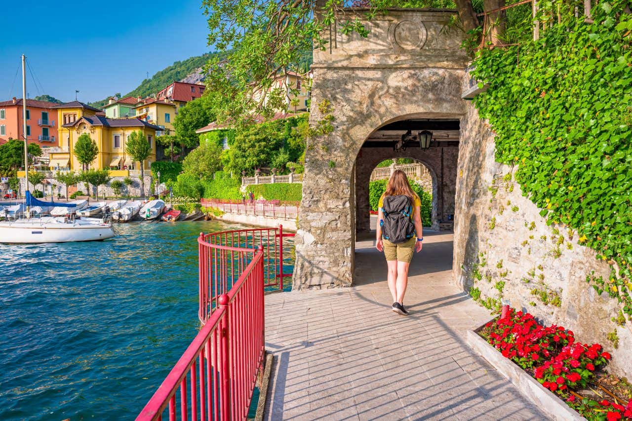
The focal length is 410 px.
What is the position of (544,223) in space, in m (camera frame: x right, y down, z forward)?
(2.66, 0.16, 4.77)

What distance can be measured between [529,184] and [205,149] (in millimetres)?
47411

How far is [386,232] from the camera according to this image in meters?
5.57

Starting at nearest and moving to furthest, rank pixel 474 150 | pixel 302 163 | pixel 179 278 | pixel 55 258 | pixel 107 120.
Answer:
pixel 474 150
pixel 179 278
pixel 55 258
pixel 302 163
pixel 107 120

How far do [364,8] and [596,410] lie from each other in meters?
6.38

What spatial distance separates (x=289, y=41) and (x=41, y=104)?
270ft

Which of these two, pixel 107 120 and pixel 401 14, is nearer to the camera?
pixel 401 14

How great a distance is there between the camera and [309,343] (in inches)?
183

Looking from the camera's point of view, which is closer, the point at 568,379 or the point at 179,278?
the point at 568,379

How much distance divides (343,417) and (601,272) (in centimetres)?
272

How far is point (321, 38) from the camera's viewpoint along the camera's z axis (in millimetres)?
7012

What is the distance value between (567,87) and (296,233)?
450 cm

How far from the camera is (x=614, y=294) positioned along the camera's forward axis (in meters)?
3.62

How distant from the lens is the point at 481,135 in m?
6.55

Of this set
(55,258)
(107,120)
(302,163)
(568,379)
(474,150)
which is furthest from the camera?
(107,120)

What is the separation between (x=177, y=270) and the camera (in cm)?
1532

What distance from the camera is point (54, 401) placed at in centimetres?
603

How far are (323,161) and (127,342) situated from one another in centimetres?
529

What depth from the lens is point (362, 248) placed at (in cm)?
1189

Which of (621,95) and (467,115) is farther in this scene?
(467,115)

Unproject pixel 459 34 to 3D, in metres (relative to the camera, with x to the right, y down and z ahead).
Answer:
(2.46, -3.01, 7.01)

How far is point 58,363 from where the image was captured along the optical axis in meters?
7.36

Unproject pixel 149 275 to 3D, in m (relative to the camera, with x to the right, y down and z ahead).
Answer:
(-5.97, 2.32, 14.73)
